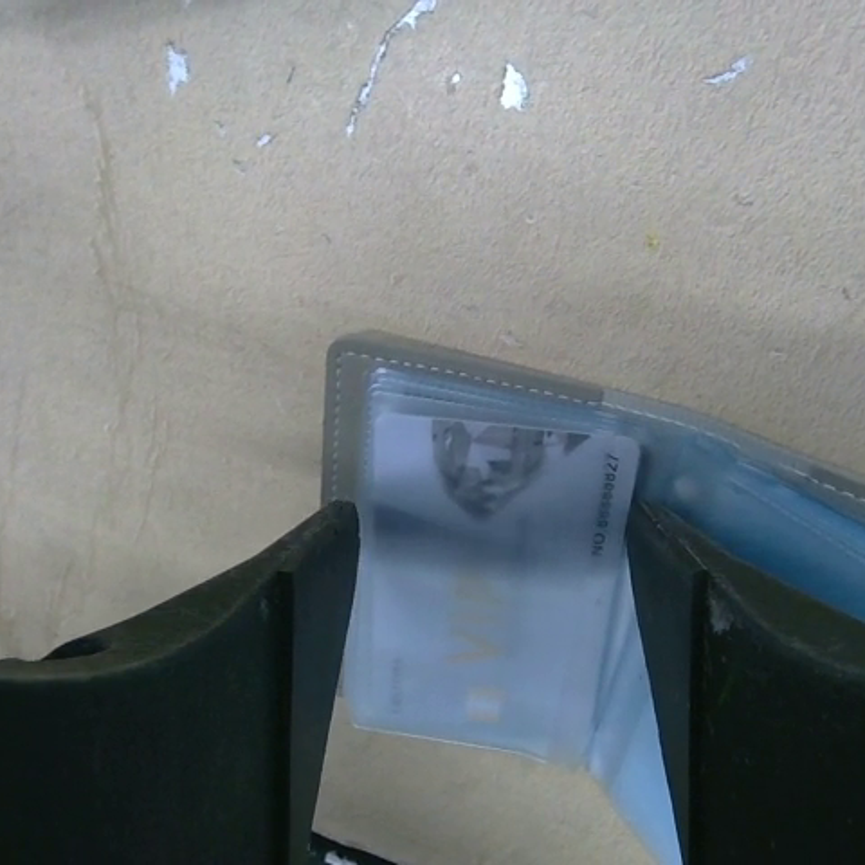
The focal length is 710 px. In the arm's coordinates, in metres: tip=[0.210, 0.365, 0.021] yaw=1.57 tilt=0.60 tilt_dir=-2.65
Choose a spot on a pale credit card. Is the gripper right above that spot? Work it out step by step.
Pale credit card: at (487, 615)
Where the gripper would land: (494, 515)
Gap right in the picture ≈ -0.002 m
Gap up in the picture ≈ -0.027 m
Picture right, in the arm's axes = (cos(yaw), sin(yaw)) = (cos(1.57), sin(1.57)) = (0.001, 1.000)
Picture up, in the arm's axes = (-sin(yaw), cos(yaw)) = (-1.000, 0.001)
Move = gap right × picture right + gap up × picture up = -0.002 × (0.001, 1.000) + (-0.027) × (-1.000, 0.001) = (0.027, -0.002) m
Goal = tip + move = (0.210, 0.365) + (0.027, -0.002) = (0.237, 0.363) m
Length of the move = √(0.027² + (-0.002)²) = 0.027 m
Lined up (within 0.02 m)? 0.027 ≥ 0.02, so no
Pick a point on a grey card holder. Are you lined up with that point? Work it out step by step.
Grey card holder: at (348, 415)
Where the gripper would land: (494, 515)
Gap right in the picture ≈ -0.037 m
Gap up in the picture ≈ 0.016 m
Picture right, in the arm's axes = (cos(yaw), sin(yaw)) = (cos(1.57), sin(1.57)) = (0.001, 1.000)
Picture up, in the arm's axes = (-sin(yaw), cos(yaw)) = (-1.000, 0.001)
Move = gap right × picture right + gap up × picture up = -0.037 × (0.001, 1.000) + 0.016 × (-1.000, 0.001) = (-0.016, -0.037) m
Goal = tip + move = (0.210, 0.365) + (-0.016, -0.037) = (0.194, 0.328) m
Length of the move = √((-0.016)² + (-0.037)²) = 0.040 m
Lined up (within 0.02 m)? 0.040 ≥ 0.02, so no
